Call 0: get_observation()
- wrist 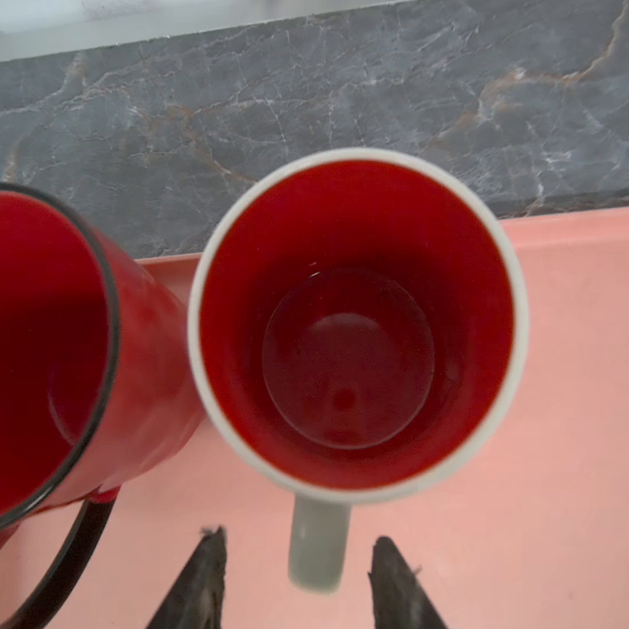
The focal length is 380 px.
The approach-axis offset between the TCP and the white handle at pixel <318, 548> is 0.006 m.
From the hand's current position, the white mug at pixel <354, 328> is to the right.
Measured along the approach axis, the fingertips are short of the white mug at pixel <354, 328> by 0.096 m.
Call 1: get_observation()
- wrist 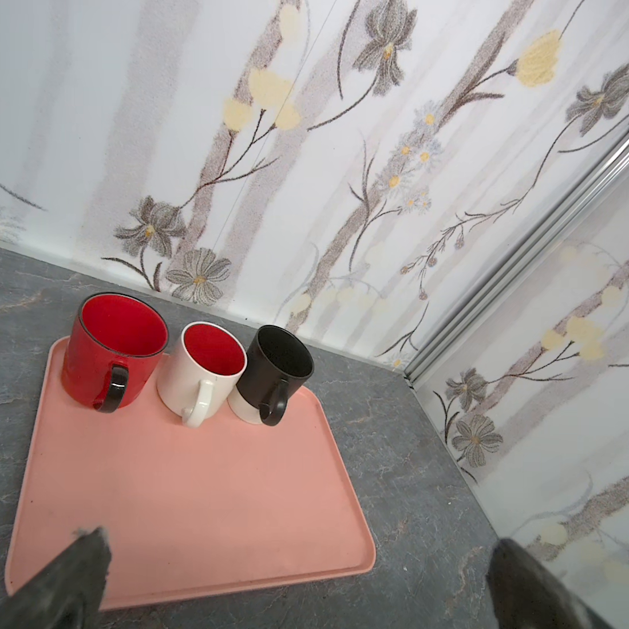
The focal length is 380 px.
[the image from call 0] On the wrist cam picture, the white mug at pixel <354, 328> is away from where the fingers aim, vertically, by 0.012 m up.
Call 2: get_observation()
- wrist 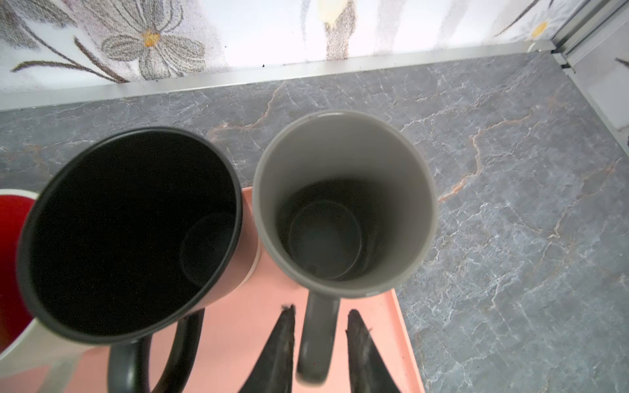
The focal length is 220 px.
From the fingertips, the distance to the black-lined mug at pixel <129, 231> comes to 0.120 m.
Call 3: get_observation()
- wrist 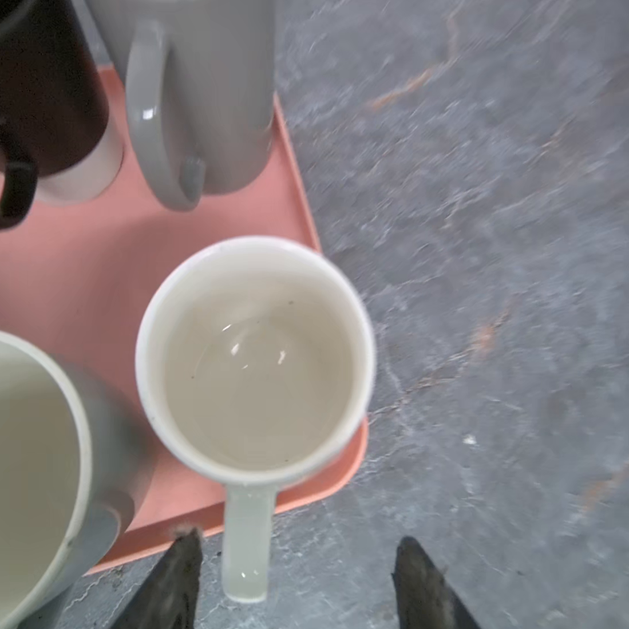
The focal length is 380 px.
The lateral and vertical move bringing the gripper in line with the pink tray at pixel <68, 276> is 0.129 m to the left and 0.017 m up.
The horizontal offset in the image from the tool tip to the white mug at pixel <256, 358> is 0.021 m to the left.
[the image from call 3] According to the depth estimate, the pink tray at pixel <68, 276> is 0.221 m from the camera.
